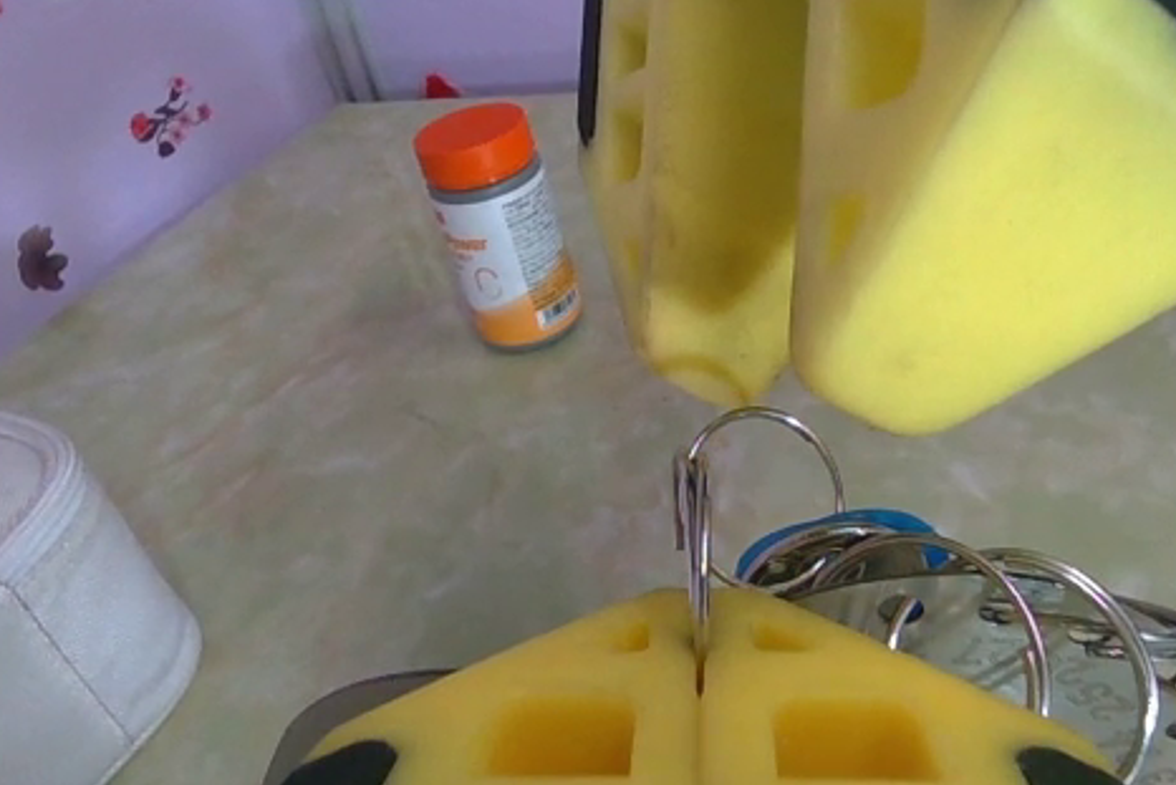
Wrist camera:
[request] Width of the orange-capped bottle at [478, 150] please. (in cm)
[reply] 5.0 centimetres
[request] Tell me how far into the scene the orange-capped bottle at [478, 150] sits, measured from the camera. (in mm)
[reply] 424 millimetres
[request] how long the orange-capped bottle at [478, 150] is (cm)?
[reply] 11.4 centimetres
